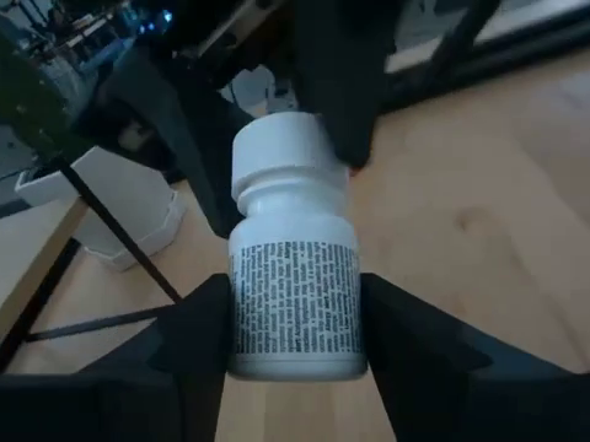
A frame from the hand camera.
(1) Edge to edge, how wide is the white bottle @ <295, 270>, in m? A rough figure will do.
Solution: 0.03 m.
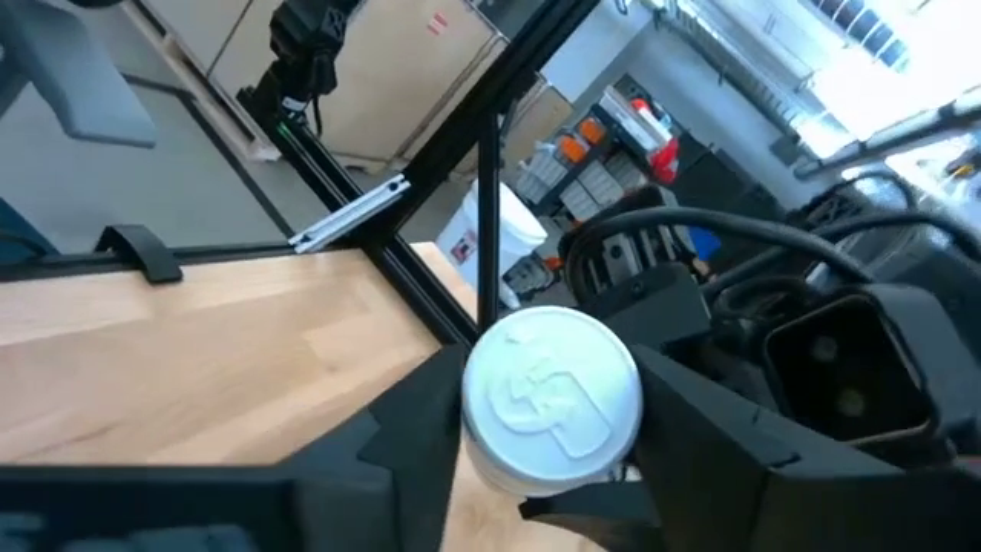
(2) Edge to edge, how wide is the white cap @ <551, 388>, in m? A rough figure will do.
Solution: 0.03 m.
